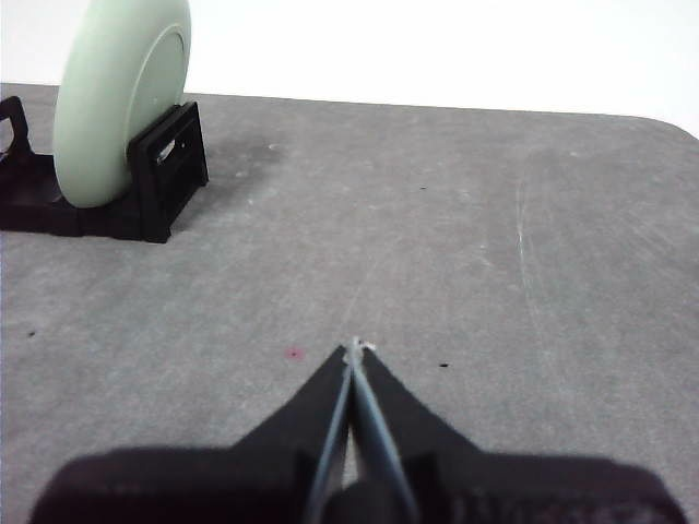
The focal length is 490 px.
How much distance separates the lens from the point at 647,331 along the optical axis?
31.9 centimetres

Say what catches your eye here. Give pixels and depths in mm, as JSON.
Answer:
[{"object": "green plate", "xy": [115, 97], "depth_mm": 315}]

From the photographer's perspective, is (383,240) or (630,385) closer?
(630,385)

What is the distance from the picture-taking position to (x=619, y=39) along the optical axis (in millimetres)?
648

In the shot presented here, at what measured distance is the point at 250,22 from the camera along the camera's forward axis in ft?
2.202

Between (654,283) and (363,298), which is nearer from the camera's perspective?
(363,298)

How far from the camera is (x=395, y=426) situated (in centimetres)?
8.6

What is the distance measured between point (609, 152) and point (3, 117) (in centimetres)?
62.0

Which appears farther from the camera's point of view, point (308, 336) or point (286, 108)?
point (286, 108)

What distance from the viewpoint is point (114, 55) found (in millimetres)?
303

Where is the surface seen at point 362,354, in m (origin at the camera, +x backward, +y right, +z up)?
(-0.119, 0.001, -0.023)

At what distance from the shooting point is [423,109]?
706mm

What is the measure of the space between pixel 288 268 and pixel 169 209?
121 mm

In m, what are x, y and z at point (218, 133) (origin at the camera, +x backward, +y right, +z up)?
(-0.593, -0.167, 0.152)

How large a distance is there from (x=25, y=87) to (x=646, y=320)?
2.752 feet

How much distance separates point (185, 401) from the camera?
26.0 centimetres

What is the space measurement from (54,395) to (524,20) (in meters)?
0.662

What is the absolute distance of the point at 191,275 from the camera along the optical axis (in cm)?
35.4
